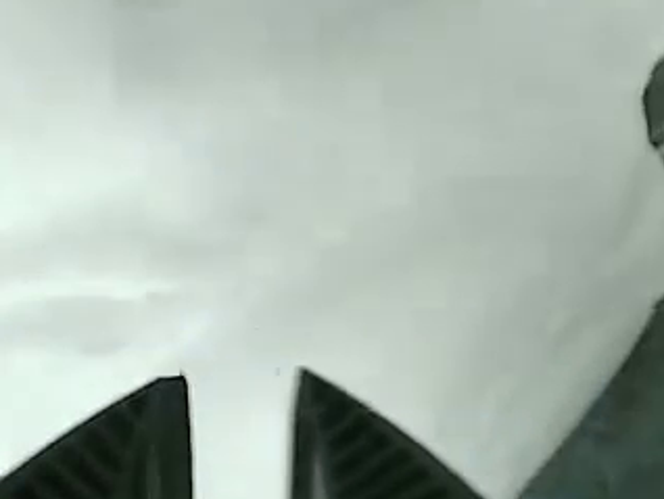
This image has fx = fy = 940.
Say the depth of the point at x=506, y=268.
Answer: 0.203 m
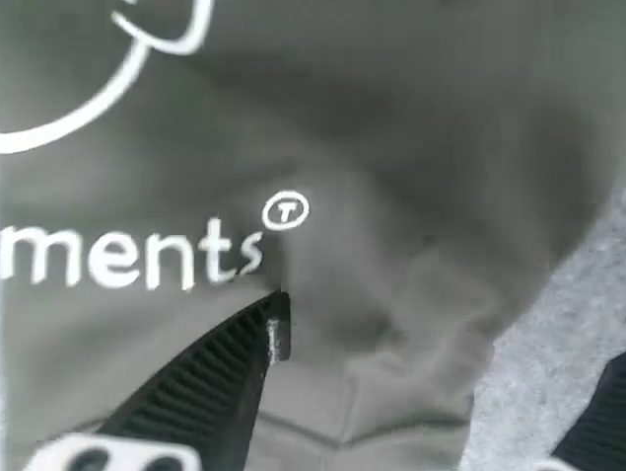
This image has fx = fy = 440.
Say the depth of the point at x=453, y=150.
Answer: 0.122 m
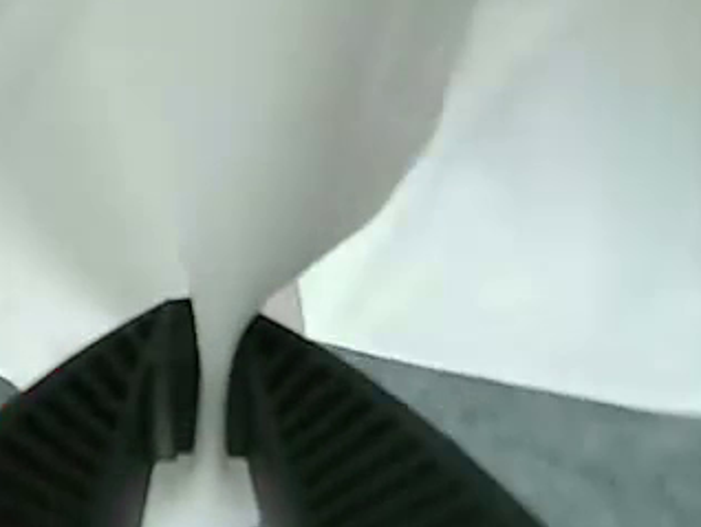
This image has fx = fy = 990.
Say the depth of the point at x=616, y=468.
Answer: 0.249 m
